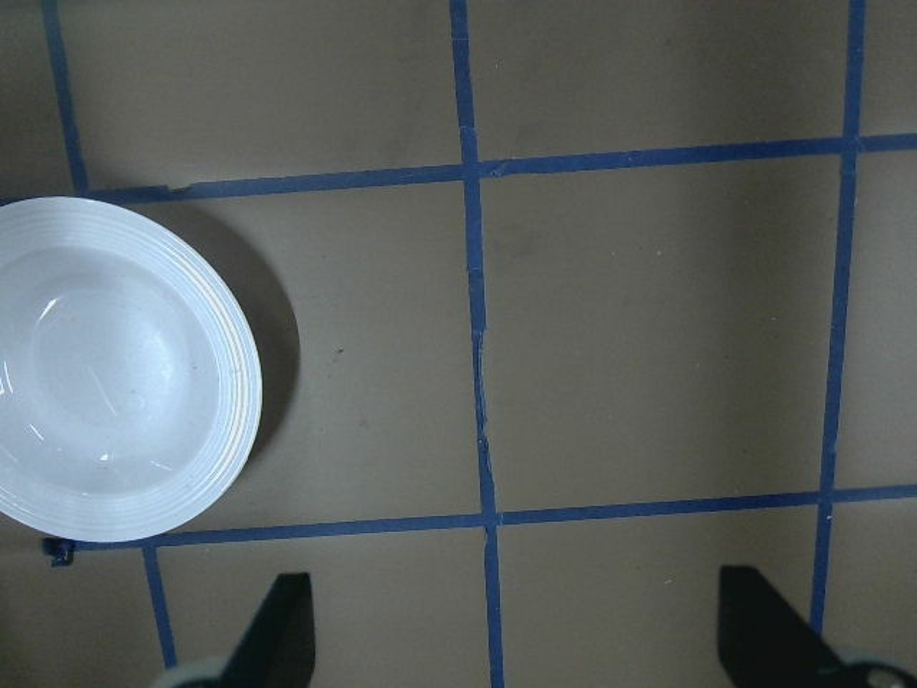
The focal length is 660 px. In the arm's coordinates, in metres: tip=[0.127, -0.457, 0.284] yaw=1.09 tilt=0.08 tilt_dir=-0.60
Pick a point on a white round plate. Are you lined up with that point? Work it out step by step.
White round plate: pixel (132, 373)
Spot straight below the gripper: (484, 358)
Offset right in the image ≈ -0.232 m
Offset up in the image ≈ -0.004 m
Image right, in the arm's axes = (cos(yaw), sin(yaw)) = (cos(1.09), sin(1.09)) = (0.462, 0.887)
Image up, in the arm's axes = (-sin(yaw), cos(yaw)) = (-0.887, 0.462)
Move = offset right · image right + offset up · image up = -0.232 · (0.462, 0.887) + (-0.004) · (-0.887, 0.462) = (-0.104, -0.208) m
New position = tip + move = (0.127, -0.457) + (-0.104, -0.208) = (0.023, -0.665) m
Length of the move = √((-0.104)² + (-0.208)²) = 0.233 m
Lined up (within 0.02 m)? 0.233 ≥ 0.02, so no
